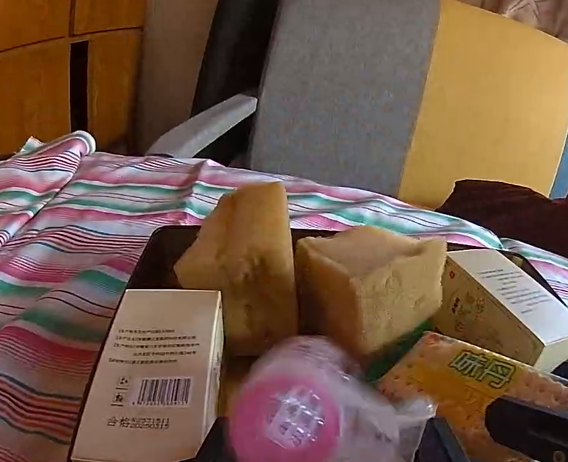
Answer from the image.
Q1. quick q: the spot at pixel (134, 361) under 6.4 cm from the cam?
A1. No.

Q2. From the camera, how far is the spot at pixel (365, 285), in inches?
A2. 7 in.

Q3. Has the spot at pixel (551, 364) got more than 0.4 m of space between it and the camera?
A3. No.

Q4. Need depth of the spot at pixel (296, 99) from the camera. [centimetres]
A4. 94 cm.

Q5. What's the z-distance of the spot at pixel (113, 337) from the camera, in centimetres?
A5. 16 cm.

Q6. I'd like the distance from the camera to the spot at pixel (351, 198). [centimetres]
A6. 44 cm.

